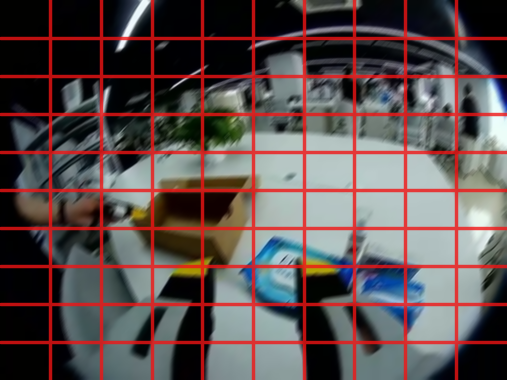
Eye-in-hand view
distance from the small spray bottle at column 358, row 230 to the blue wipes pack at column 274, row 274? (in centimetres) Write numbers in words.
Fifteen centimetres

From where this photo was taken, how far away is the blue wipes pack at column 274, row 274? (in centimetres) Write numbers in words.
Twenty-four centimetres

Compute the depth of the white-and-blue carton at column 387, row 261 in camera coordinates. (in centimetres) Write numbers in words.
Eighteen centimetres

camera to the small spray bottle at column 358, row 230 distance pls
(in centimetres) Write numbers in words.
Twenty-one centimetres

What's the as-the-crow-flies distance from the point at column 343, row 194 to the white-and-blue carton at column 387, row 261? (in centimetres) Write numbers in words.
Twenty-nine centimetres

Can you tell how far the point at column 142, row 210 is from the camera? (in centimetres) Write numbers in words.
Forty-one centimetres

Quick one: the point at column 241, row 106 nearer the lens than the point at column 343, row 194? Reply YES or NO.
NO

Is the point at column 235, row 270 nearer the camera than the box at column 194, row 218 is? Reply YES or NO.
YES

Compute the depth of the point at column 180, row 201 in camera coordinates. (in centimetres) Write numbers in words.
Forty-nine centimetres

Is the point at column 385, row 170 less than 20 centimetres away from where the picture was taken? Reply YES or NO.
NO

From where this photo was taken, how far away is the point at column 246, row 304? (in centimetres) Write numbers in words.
Twenty-four centimetres

